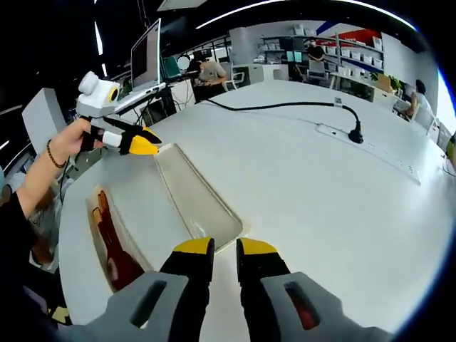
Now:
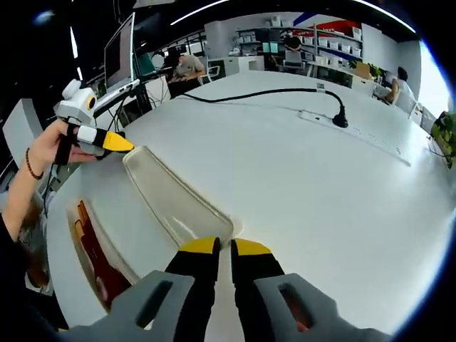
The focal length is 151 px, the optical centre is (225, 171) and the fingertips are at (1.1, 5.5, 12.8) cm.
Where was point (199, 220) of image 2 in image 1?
[214, 218]
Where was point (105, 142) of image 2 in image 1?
[131, 147]
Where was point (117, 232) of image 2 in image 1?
[135, 222]
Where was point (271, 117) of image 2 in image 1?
[290, 129]
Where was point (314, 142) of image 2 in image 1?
[327, 156]
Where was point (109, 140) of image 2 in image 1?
[135, 145]
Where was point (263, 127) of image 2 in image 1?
[281, 139]
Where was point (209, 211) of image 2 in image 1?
[224, 211]
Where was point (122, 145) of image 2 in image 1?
[148, 150]
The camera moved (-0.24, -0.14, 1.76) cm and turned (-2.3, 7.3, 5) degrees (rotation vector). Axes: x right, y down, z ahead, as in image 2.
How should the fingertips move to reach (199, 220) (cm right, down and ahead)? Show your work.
Same point in image 1: (214, 218)
Lens distortion: small
Corrected for the turn = (214, 218) rotated by (2.3, -7.3, -5) degrees = (199, 214)
Disparity in y = 214 - 220 = -6 px, too small to triangulate
Depth: about 14.3 cm
Right of the camera: about -2.6 cm
Down from the camera: about 4.9 cm
From the fingertips = (right, down, depth) - fingertips = (-2.6, 4.9, 14.3) - (1.1, 5.5, 12.8) = (-3.7, -0.6, 1.5) cm
If I closed now, would that point be between the fingertips? no
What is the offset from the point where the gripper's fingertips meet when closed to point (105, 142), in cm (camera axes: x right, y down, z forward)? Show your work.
Same point in image 1: (131, 147)
Lens distortion: too large to triangulate
Depth: about 16.7 cm
Right of the camera: about -17.7 cm
Down from the camera: about -4.3 cm
From the fingertips = (right, down, depth) - fingertips = (-17.7, -4.3, 16.7) - (1.1, 5.5, 12.8) = (-18.8, -9.8, 3.9) cm
If I closed now, would that point be between the fingertips? no
